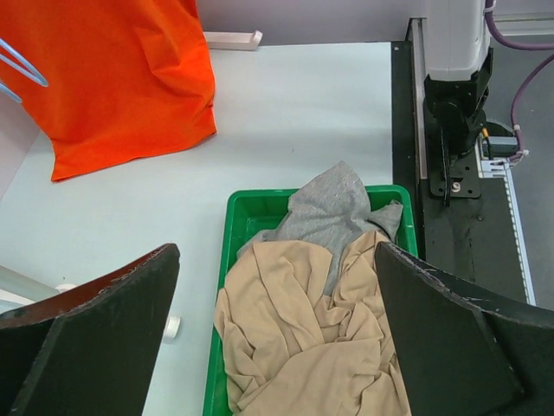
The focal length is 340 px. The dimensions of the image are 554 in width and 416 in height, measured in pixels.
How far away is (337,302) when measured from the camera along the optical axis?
1.343 feet

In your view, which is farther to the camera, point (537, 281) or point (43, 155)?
point (43, 155)

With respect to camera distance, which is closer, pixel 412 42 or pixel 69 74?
pixel 69 74

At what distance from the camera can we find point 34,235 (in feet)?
1.89

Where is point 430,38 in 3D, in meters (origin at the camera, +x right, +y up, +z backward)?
(0.168, 0.192, -0.374)

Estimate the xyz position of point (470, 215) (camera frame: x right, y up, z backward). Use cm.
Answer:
(27.1, -0.7, -47.7)

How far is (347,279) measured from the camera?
417mm

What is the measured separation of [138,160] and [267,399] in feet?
1.50

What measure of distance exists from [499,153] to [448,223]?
147 millimetres

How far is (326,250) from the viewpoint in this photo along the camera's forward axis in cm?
43.1

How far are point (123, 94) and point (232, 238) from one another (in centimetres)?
35.5

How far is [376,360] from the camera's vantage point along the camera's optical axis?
372 mm

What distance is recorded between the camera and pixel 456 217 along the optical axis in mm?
480

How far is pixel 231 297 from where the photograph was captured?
404 mm

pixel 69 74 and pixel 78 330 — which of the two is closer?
pixel 78 330

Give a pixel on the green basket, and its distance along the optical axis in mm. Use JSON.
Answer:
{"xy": [247, 208], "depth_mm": 503}

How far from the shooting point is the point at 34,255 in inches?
21.96

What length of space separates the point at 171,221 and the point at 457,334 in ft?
1.70
